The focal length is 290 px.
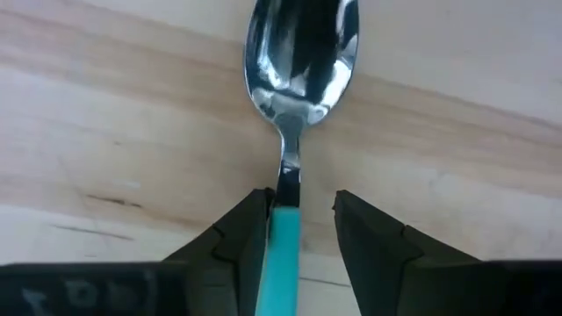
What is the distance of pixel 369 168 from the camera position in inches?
4.55

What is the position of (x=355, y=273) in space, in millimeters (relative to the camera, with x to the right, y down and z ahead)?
(22, 35, 85)

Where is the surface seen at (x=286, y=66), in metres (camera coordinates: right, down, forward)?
(0.002, -0.028, 0.088)

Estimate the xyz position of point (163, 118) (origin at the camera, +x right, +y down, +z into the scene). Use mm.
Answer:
(-40, -13, 98)

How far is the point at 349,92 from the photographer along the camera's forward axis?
10.9cm

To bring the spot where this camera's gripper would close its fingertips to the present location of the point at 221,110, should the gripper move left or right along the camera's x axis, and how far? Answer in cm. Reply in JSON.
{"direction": "left", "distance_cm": 3.1}

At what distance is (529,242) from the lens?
0.454 ft

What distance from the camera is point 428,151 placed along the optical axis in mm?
120

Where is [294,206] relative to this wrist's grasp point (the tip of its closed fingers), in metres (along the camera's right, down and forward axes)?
(-0.006, -0.002, -0.012)

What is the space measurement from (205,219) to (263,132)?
38 mm

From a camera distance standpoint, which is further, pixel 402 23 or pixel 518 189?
pixel 518 189

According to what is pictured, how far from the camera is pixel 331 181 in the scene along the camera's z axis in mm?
113

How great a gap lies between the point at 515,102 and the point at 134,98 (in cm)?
15.6

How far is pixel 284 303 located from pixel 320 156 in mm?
54

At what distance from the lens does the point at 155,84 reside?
9.6 cm

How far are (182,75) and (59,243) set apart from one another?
0.072 m

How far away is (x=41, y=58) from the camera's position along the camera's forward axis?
8.8 cm

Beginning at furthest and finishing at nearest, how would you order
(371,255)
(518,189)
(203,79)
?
(518,189) → (203,79) → (371,255)

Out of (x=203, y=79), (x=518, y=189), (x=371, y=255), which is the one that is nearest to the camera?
(x=371, y=255)

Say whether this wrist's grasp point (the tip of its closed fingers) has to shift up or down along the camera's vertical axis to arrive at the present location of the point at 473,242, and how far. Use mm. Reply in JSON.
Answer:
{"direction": "down", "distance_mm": 22}

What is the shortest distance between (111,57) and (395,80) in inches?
4.04

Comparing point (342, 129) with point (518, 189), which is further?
point (518, 189)

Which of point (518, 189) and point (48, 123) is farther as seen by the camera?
point (518, 189)

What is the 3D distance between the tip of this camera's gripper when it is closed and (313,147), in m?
0.022

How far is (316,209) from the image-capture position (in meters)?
0.114

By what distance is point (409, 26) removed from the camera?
0.110 meters

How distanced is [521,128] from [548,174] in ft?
0.096
